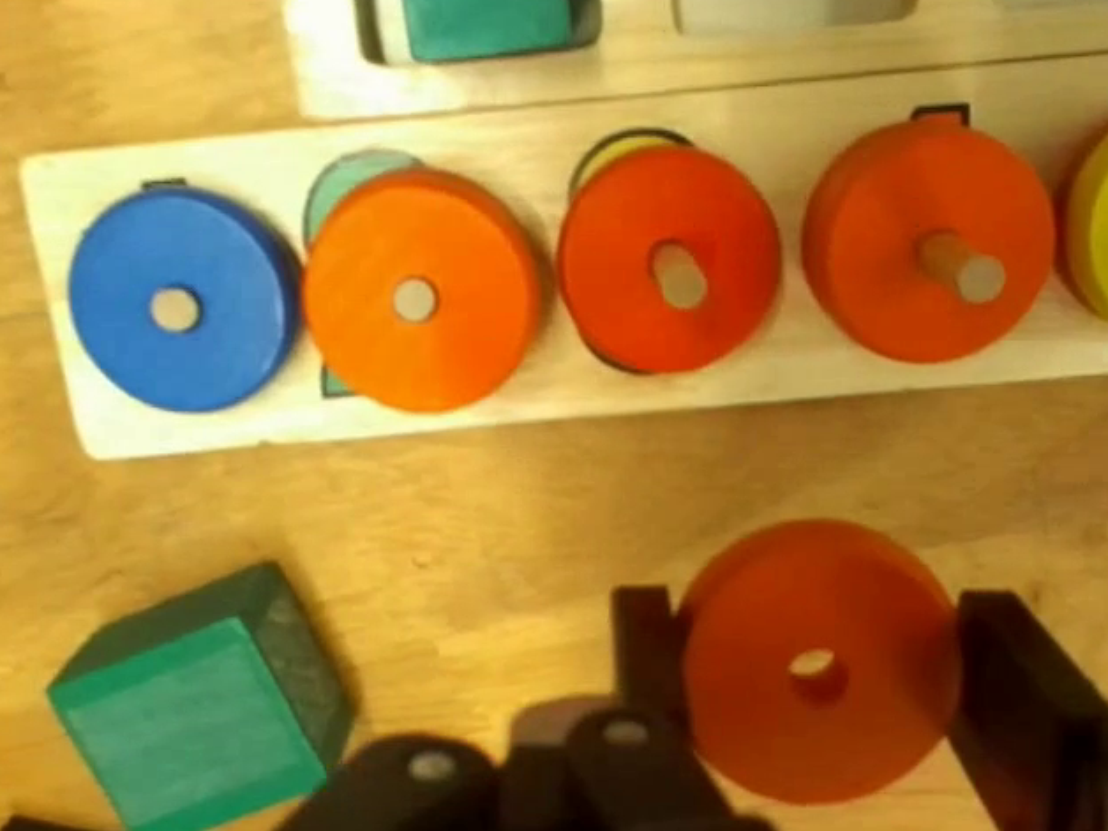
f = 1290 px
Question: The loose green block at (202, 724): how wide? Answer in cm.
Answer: 4.8 centimeters

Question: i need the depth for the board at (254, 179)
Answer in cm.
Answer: 21.8 centimeters

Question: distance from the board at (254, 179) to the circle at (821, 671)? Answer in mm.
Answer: 125 millimeters

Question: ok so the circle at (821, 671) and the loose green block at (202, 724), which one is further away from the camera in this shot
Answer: the loose green block

